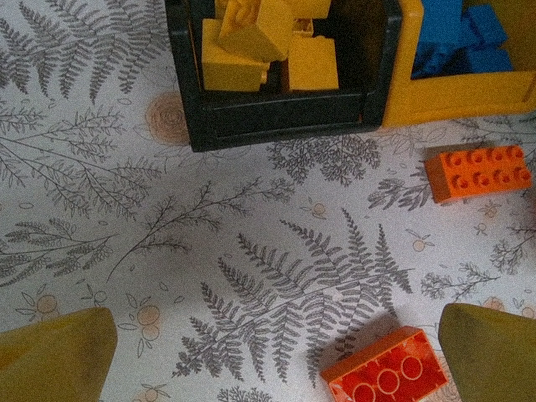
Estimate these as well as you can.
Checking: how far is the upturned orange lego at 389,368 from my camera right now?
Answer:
0.183 m
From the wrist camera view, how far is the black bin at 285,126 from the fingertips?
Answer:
0.129 m
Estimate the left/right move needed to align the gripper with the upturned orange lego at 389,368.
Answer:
0.065 m right
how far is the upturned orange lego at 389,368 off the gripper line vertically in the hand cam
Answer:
0.093 m down
